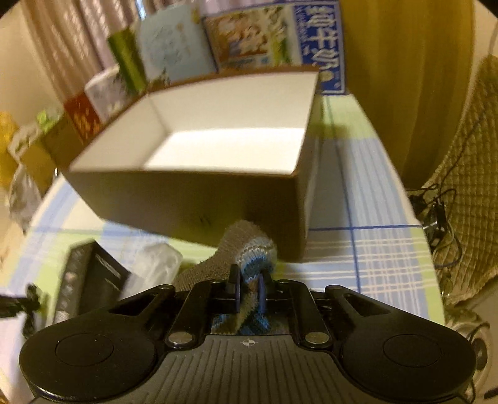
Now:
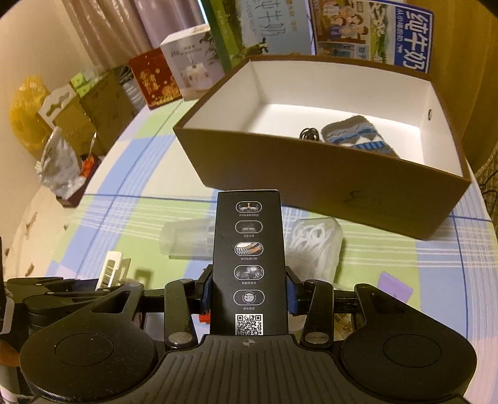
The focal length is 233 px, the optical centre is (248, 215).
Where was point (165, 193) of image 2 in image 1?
[76, 226]
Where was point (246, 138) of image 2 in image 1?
[91, 174]
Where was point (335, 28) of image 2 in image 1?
[233, 45]
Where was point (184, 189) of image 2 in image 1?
[90, 221]
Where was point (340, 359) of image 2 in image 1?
on the gripper
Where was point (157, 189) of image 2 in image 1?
[72, 223]
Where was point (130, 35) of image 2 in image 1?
[89, 72]
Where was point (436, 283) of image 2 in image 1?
hidden
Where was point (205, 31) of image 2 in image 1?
[116, 72]
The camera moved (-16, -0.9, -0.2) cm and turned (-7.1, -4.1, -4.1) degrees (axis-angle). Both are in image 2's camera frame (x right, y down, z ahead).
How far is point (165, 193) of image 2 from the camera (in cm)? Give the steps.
Same point in image 1: (76, 226)
Lens distortion: too large to triangulate
Estimated depth ≈ 37.5 cm
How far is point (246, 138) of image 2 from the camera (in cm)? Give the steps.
Same point in image 1: (91, 174)
Lens distortion: too large to triangulate
Estimated depth ≈ 22.9 cm
